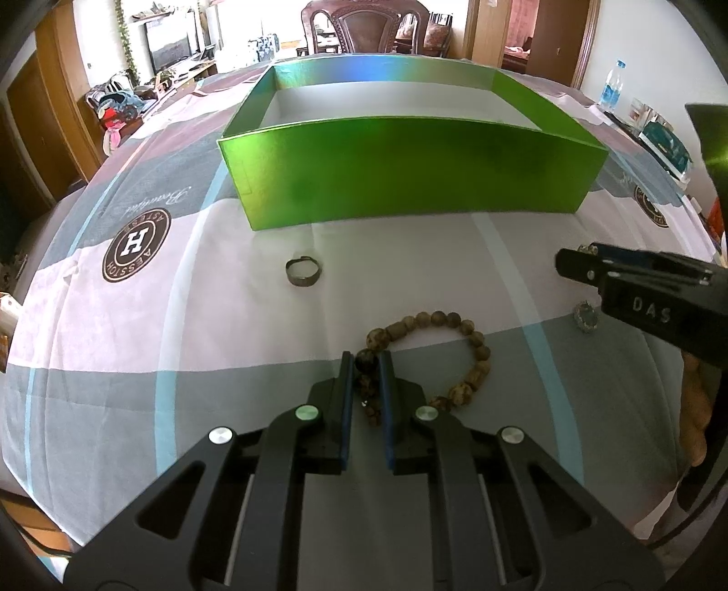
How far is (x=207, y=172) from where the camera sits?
22.7 cm

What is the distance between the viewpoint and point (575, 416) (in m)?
0.11

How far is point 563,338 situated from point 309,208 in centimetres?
17.8

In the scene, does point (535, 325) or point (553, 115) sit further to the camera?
point (553, 115)

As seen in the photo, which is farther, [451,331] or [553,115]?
[553,115]

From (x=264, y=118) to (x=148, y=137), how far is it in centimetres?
31.6

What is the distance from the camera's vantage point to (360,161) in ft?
0.47

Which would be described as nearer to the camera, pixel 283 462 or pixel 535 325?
pixel 283 462

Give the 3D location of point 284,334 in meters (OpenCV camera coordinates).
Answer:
(-0.042, 0.024, 0.139)

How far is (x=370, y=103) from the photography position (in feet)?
0.93

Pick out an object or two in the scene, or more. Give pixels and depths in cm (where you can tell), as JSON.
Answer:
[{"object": "brown wooden bead bracelet", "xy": [437, 319]}, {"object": "dark metal ring", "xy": [301, 271]}, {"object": "green box", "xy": [408, 173], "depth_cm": 15.5}]

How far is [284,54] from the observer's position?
135.93 inches

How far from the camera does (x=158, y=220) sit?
0.632 feet

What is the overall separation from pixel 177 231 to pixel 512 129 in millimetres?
247

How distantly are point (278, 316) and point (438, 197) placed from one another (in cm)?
12.5

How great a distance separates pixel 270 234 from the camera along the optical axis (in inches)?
6.97

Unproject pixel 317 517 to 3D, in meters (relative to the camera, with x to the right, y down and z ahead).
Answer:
(-0.021, 0.100, 0.090)

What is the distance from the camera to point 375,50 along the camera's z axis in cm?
73.6
